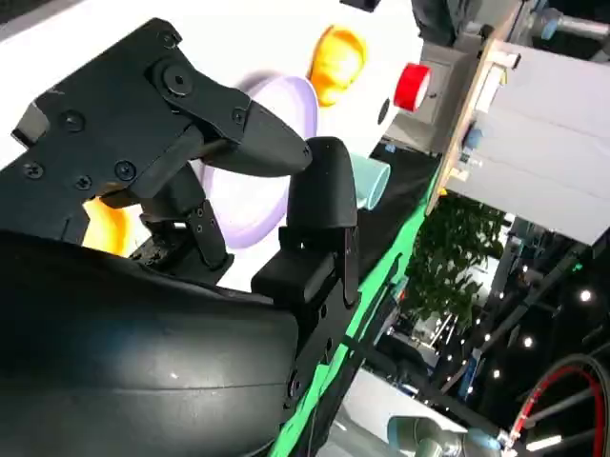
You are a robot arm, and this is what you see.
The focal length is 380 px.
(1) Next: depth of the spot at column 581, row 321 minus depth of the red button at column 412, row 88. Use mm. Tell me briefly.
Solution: It's 3548 mm deeper.
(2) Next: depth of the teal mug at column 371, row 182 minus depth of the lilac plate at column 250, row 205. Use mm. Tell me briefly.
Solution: It's 129 mm deeper.
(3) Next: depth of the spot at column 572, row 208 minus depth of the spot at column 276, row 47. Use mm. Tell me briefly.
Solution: It's 1901 mm deeper.
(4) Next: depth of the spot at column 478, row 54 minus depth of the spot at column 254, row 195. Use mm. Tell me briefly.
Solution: It's 1502 mm deeper.
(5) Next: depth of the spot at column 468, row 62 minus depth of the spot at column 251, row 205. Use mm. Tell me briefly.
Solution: It's 1547 mm deeper.
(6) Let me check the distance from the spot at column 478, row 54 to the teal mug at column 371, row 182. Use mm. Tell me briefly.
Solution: Just about 1810 mm.
